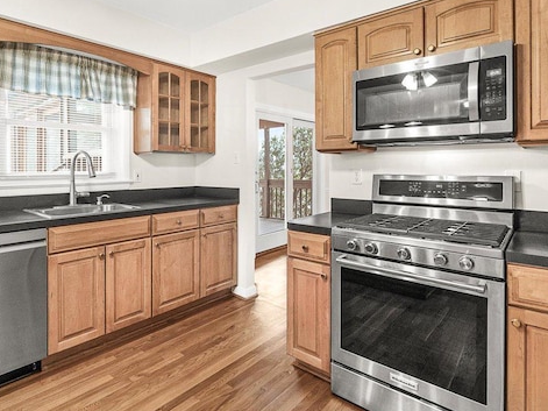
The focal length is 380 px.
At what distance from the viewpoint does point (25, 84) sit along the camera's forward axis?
2.67 m

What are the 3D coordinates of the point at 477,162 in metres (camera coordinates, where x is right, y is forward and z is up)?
(1.19, 2.32, 0.25)

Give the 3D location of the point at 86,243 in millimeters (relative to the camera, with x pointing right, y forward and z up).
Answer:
(-1270, 2512, -260)

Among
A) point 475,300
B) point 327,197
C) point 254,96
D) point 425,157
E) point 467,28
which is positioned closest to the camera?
point 475,300

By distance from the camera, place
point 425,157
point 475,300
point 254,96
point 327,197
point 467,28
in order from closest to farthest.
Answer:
point 475,300 → point 467,28 → point 425,157 → point 254,96 → point 327,197

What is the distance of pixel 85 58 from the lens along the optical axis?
9.87 ft

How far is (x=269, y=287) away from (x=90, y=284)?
2064 millimetres

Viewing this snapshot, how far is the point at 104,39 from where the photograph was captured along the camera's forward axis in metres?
2.92

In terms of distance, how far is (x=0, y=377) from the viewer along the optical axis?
7.16 ft

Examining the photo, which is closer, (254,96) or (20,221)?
(20,221)

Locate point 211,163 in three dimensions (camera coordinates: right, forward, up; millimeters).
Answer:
(-676, 4023, 446)

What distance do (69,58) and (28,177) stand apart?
0.98 m

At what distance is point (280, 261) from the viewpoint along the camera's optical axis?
530 cm

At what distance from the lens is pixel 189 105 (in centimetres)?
371

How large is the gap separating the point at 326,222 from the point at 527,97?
1216 millimetres

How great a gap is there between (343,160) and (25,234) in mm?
2177

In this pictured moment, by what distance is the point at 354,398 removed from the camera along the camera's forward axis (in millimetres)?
2127

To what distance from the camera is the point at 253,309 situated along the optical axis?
3512mm

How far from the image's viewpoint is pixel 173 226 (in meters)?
3.16

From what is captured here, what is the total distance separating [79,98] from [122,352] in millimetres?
2005

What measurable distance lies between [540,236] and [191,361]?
2149 millimetres

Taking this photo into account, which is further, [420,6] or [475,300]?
[420,6]

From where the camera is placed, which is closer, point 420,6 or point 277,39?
point 420,6
